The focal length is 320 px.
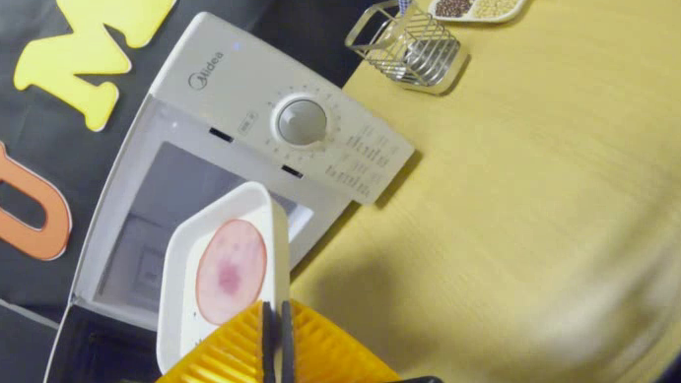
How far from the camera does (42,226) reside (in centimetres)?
50.6

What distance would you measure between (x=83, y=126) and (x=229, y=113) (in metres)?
0.506

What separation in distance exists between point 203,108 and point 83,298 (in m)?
0.331

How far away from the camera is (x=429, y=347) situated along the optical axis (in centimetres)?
21.7

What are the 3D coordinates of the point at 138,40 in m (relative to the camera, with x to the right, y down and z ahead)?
(-0.368, -0.333, 0.449)

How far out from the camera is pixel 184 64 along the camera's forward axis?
18.6 centimetres

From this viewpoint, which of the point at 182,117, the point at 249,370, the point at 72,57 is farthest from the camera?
the point at 72,57

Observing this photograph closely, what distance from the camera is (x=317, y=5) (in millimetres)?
524

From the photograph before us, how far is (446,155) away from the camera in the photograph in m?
0.299

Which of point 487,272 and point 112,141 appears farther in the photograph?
point 112,141

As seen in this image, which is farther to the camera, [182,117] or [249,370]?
[182,117]

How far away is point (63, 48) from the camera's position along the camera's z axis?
1.276 ft

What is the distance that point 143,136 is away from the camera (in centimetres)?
22.4

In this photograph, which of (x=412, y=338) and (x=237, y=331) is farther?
(x=412, y=338)

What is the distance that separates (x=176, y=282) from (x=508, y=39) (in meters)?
0.420

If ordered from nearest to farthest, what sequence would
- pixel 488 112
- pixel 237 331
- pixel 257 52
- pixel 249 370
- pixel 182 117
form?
pixel 249 370, pixel 237 331, pixel 257 52, pixel 182 117, pixel 488 112

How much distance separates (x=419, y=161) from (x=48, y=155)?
71.0 centimetres

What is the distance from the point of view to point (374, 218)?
0.341 meters

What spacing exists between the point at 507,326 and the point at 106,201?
354 millimetres

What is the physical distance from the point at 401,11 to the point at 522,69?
14.1 cm

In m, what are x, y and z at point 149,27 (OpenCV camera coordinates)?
(-0.343, -0.361, 0.444)

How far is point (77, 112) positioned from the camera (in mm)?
457

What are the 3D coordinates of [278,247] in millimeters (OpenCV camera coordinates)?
(-31, 33, 159)
